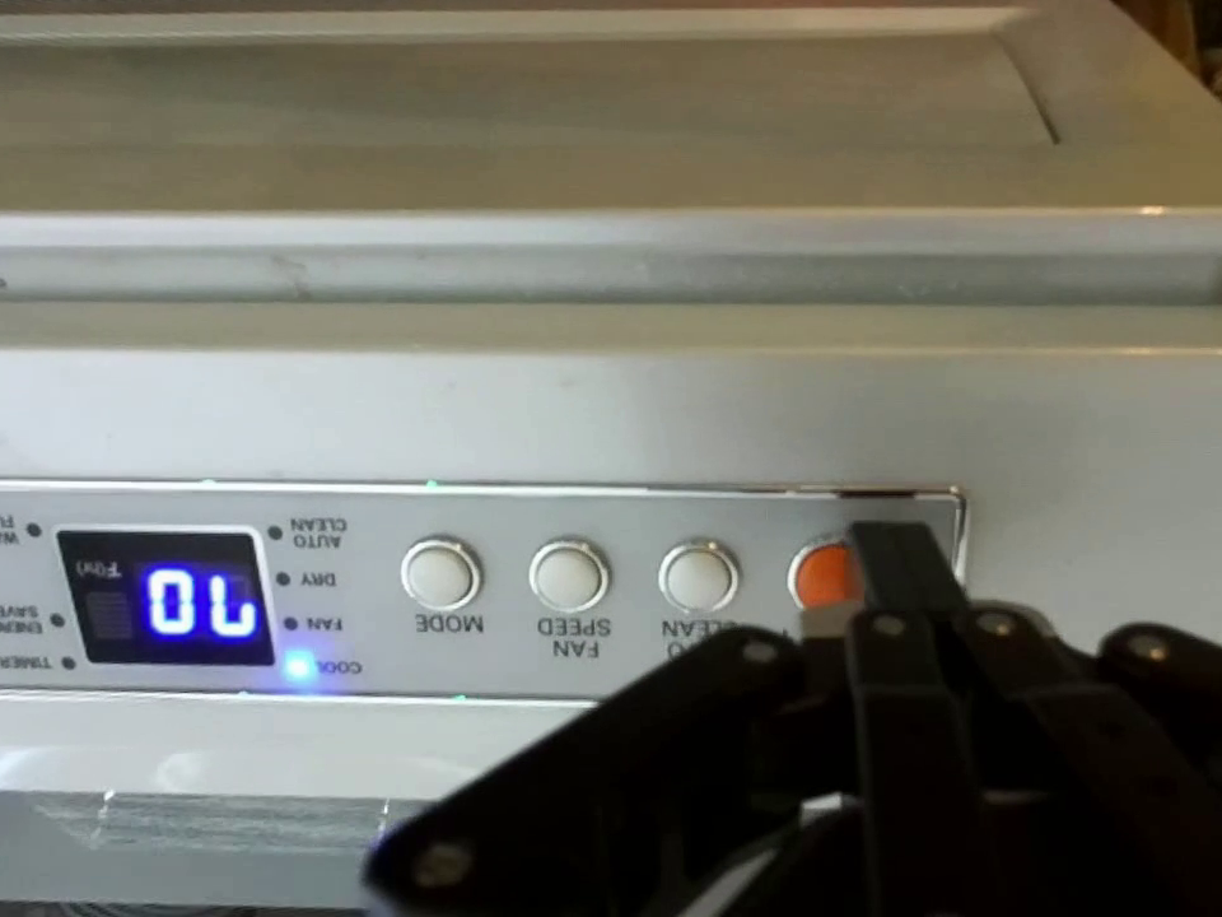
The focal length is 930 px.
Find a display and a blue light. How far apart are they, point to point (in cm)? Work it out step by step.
Display: at (166, 599), depth ≈ 19.1 cm
Blue light: at (301, 666), depth ≈ 19.4 cm
Gap across the image ≈ 3.0 cm
Depth gap = 19.4 − 19.1 = 0.3 cm
Total distance = √(gap across the image² + depth gap²) = √(3.0² + 0.3²) = 3.0 cm
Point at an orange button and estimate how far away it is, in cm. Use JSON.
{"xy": [822, 576], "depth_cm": 18.3}
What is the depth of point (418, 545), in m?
0.18
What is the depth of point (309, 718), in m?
0.20
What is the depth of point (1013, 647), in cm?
12.2
